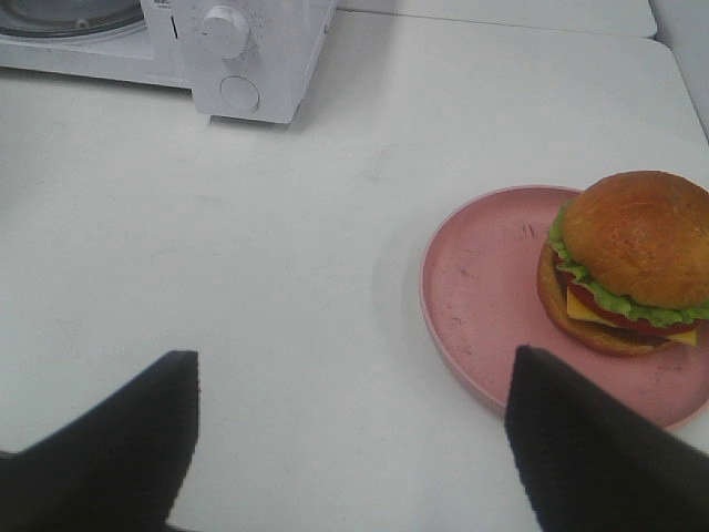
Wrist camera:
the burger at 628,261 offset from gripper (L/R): right 17 centimeters
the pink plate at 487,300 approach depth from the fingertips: 26 centimeters
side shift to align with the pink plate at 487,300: right 10 centimeters
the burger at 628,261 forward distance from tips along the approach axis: 20 centimeters
